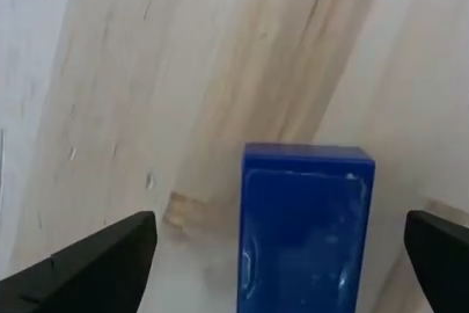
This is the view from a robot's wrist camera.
The blue block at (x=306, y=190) is located 20 millimeters from the end effector's fingertips.
